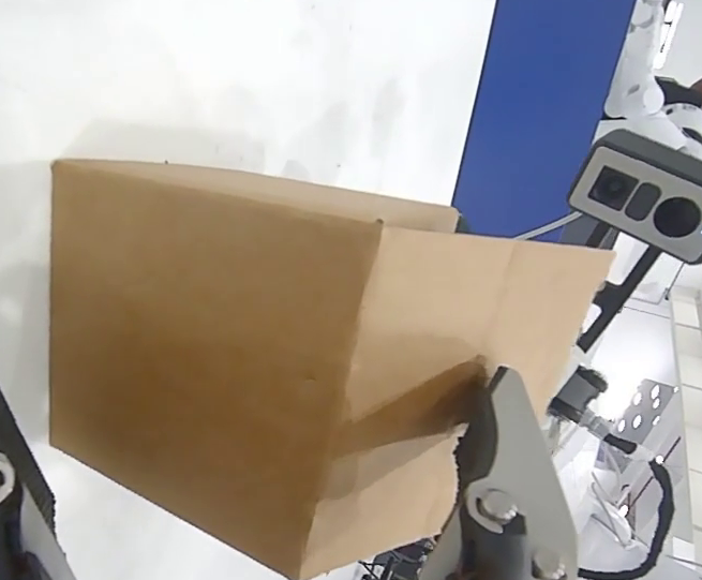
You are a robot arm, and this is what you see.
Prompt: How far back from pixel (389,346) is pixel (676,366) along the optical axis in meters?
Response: 6.635

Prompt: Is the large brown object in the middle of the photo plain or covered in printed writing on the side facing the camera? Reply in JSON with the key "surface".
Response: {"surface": "plain"}

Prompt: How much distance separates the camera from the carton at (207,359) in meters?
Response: 0.102

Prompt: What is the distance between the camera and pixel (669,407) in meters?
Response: 6.663

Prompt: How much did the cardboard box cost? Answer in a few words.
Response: Can't tell from the photo.

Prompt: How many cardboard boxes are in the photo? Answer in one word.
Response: One

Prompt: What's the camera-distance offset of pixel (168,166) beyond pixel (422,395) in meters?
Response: 0.030

